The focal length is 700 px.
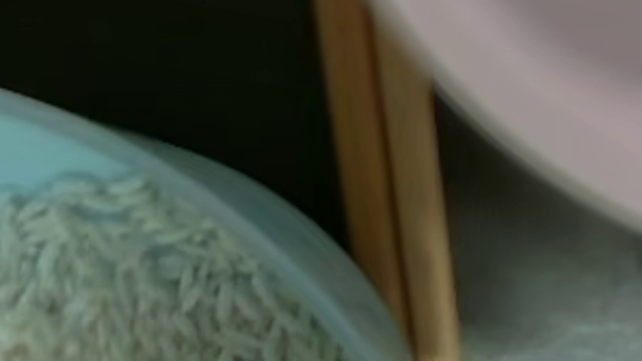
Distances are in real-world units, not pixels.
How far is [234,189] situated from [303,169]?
0.043 ft

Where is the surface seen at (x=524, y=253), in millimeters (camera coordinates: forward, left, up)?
(115, -34, -12)

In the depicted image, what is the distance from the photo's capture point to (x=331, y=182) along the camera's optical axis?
117 mm

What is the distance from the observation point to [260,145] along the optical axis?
0.385ft

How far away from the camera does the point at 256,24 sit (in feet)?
0.375

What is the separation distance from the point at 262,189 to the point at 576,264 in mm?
54

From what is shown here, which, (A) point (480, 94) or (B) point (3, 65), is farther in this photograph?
(B) point (3, 65)

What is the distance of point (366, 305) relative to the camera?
105 mm

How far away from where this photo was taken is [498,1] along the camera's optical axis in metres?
0.100

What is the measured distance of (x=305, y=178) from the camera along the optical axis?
117 millimetres

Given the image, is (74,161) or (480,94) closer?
(480,94)

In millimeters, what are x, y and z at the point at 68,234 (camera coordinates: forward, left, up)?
(117, 39, -9)

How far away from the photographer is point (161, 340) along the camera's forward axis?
4.50 inches

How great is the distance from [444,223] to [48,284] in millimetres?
63

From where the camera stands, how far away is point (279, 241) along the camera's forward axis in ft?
0.331

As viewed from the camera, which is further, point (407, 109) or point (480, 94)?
point (407, 109)

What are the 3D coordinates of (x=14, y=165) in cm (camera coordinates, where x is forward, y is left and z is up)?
(11.6, 4.6, 0.2)

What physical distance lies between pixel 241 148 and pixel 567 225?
0.055m

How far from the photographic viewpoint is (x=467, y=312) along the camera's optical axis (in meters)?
0.118

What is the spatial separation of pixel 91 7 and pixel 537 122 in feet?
0.253

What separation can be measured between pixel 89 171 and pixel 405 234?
0.162 ft
